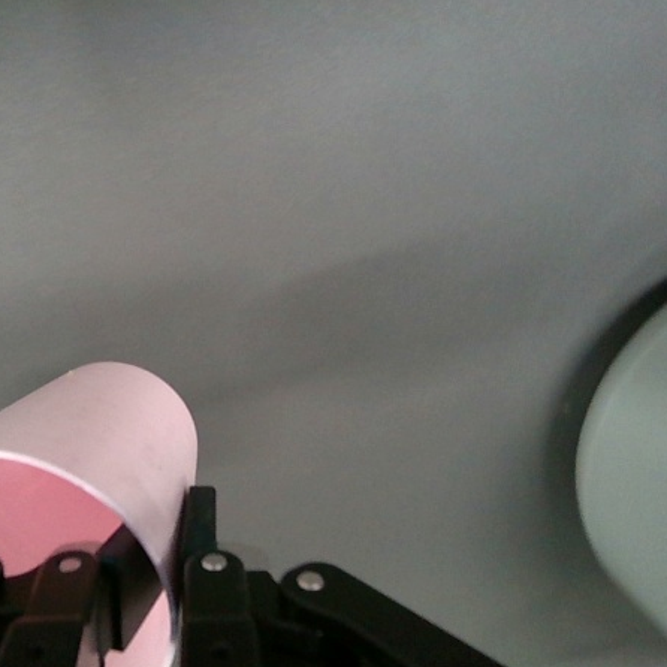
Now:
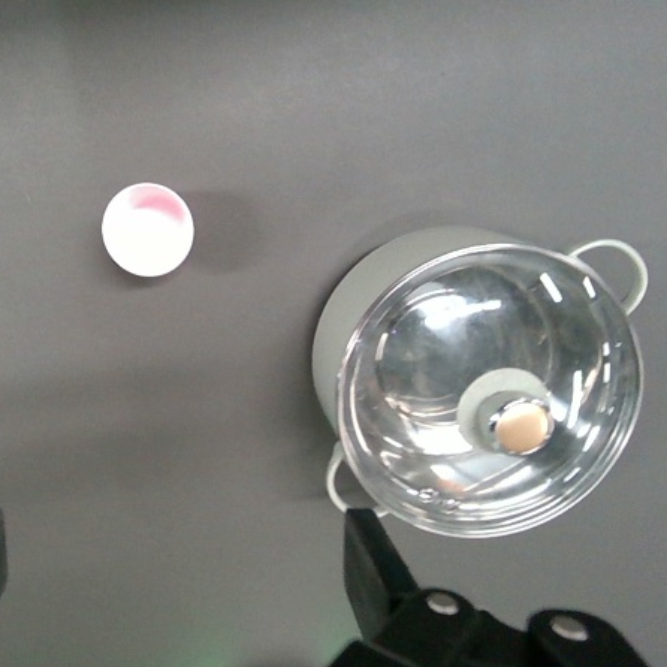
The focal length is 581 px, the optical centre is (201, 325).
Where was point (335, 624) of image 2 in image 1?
out of view
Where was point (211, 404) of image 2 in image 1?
[394, 564]
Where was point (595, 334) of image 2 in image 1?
out of view
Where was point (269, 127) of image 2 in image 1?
[472, 96]
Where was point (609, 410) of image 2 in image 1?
out of view
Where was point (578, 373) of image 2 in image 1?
out of view
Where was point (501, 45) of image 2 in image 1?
out of view
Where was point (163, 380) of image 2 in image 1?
[313, 542]
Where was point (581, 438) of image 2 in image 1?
out of view
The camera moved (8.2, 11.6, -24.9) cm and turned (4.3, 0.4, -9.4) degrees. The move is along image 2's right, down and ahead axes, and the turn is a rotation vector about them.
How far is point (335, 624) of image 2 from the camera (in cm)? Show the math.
Same point in image 1: out of view, so can't triangulate
Estimated depth ≈ 67.1 cm
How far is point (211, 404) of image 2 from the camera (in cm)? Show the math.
Same point in image 1: (394, 564)
Lens distortion: small
With the camera's turn undone = (394, 564) rotated by (-4.3, -0.4, 9.4) degrees = (350, 645)
Parallax in y = 645 - 404 = 241 px
Pixels from centre = 645 - 325 = 320 px
Depth = (focal length * move down - pixels from centre * move ahead) / parallax = (581 * 11.6 - 320 * (-24.9)) / 241 = (6739.6 - (-7968)) / 241 = 14707.6 / 241 = 61.0 cm
